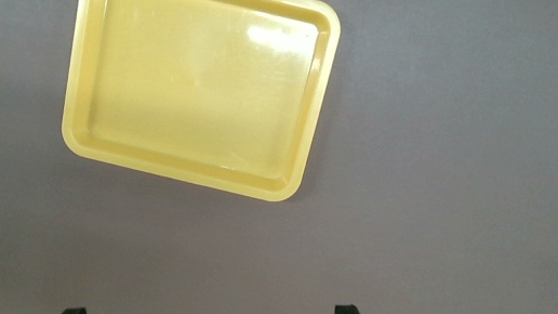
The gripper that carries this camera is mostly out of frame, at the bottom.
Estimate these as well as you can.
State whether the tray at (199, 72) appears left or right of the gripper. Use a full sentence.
To center on the tray at (199, 72), the arm must translate left.

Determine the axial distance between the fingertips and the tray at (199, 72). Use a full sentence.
The remaining forward travel before the fingers are even with the tray at (199, 72) is 16.5 in.

